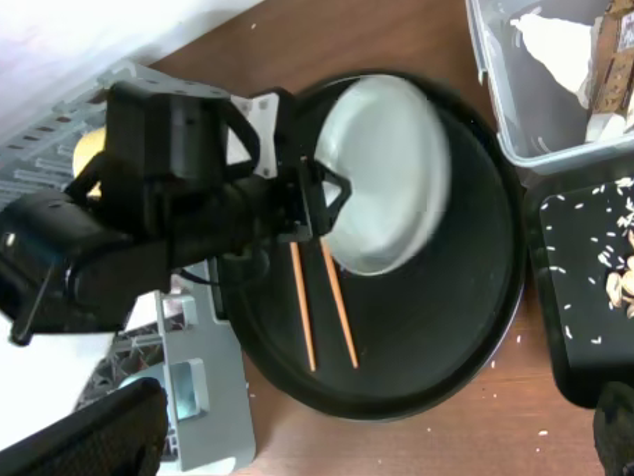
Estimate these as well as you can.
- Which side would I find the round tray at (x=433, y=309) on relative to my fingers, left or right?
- Right.
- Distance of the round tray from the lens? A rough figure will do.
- About 44 centimeters.
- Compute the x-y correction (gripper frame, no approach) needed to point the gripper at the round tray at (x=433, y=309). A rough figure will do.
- Right: 5 centimeters and down: 18 centimeters.
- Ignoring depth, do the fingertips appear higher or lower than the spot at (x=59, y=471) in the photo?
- Higher.
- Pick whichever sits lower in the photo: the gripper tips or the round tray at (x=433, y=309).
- The gripper tips.
